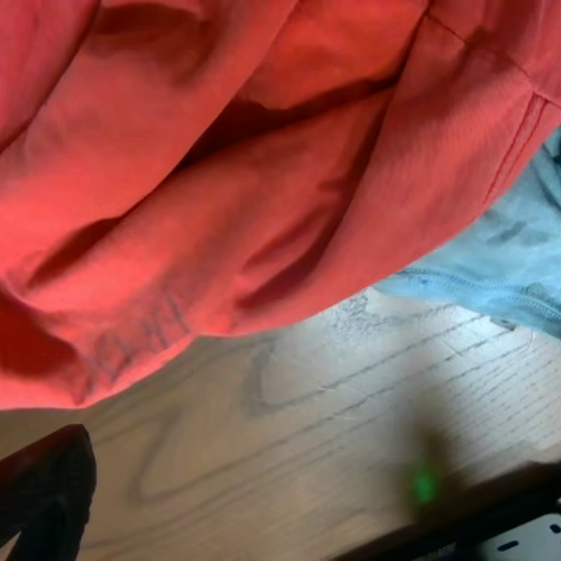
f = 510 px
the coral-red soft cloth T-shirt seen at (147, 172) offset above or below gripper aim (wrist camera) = up by 0.021 m
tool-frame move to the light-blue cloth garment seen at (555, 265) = right by 0.113 m, down by 0.032 m, forward by 0.172 m
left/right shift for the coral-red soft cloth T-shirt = left by 0.086 m
